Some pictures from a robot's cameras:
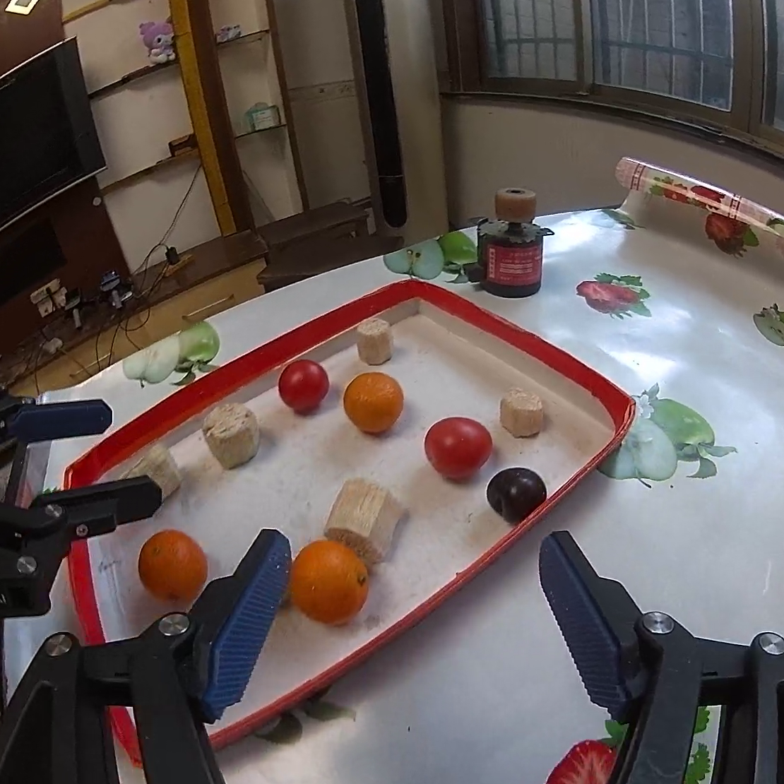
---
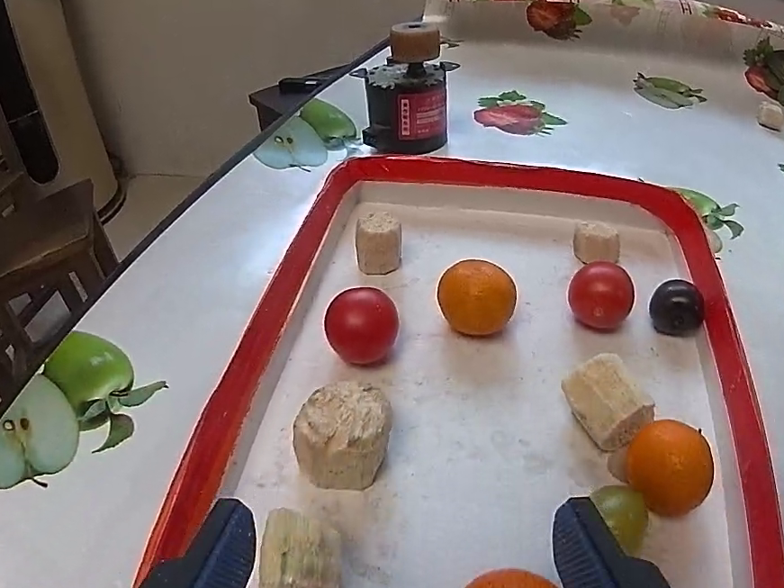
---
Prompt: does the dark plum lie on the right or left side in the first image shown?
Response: right

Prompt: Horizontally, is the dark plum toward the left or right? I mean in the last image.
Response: right

